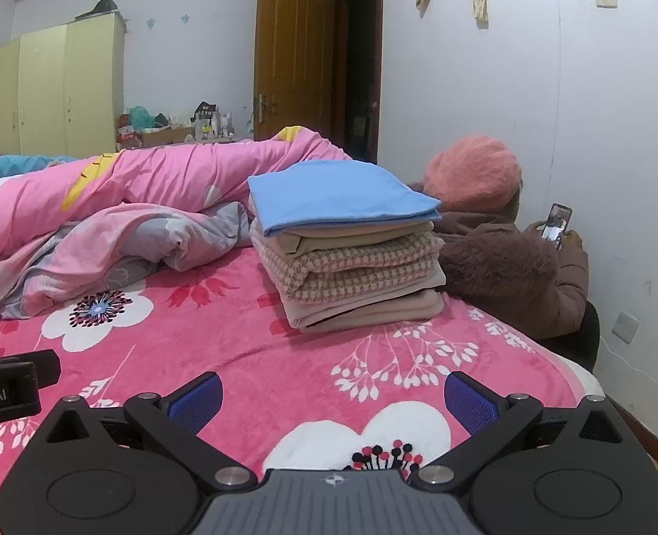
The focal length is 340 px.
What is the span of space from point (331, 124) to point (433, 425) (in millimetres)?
2875

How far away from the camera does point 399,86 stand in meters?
1.872

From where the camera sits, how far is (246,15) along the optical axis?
87.88 inches

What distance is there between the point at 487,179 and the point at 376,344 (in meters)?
0.405

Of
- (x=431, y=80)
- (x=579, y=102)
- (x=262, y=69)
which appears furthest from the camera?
(x=262, y=69)

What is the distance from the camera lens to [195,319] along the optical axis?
0.571m

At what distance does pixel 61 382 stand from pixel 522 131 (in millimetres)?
1583

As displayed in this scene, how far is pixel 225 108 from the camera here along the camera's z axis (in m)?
2.486

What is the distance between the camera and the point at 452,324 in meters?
0.550

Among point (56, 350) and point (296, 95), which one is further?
point (296, 95)

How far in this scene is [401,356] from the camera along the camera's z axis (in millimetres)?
477

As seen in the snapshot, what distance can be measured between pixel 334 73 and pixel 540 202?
7.316 feet

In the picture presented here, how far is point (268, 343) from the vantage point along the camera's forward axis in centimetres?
50.7

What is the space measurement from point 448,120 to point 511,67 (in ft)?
1.558

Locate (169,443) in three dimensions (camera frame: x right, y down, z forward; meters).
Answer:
(-0.035, 0.038, 0.064)

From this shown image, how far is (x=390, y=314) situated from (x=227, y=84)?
258.9 cm

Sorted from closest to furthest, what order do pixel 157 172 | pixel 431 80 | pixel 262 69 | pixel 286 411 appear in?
pixel 286 411 → pixel 157 172 → pixel 431 80 → pixel 262 69

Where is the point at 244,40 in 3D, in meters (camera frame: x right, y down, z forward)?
(-0.676, -1.837, 2.321)

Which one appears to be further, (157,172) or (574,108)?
(574,108)

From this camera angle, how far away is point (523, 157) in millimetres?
1195

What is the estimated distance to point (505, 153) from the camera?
0.648 m

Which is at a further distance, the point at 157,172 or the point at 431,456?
the point at 157,172

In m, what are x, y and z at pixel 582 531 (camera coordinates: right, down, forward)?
(0.040, 0.041, 0.032)
